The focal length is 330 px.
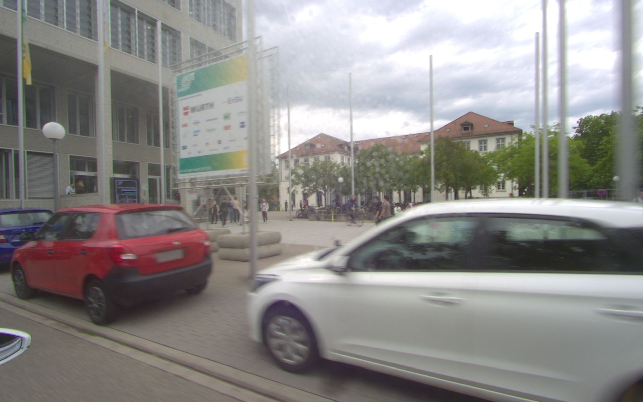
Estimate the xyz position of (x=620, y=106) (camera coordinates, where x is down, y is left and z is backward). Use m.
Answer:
(-1.06, -3.27, -3.60)

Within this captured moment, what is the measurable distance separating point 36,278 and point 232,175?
5336 millimetres

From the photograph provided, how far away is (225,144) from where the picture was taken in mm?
8957

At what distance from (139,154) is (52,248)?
2405 centimetres

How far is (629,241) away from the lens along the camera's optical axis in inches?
73.0

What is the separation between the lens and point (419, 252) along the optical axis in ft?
12.3

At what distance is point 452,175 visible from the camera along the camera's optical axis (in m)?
22.5

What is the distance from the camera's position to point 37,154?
20.7 meters

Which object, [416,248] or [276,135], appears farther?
[276,135]

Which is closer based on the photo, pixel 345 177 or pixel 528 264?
pixel 528 264

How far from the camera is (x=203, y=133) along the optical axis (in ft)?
30.8

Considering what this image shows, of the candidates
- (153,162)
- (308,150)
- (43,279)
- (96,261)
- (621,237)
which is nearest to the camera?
(621,237)

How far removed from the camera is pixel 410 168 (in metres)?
30.3

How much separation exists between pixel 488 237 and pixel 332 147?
217 feet

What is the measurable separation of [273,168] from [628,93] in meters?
7.02

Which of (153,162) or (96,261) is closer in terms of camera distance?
(96,261)

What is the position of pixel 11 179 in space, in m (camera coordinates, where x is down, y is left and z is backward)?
(-1.78, 20.34, -21.53)

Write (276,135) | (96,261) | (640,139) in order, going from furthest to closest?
(276,135) > (96,261) > (640,139)

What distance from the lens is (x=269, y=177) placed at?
29.5ft

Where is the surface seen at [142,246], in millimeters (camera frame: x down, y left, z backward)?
(495, 2328, -4264)

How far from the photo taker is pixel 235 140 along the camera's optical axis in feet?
28.7

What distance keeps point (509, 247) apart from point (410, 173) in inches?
1033

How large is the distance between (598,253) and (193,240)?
15.7ft
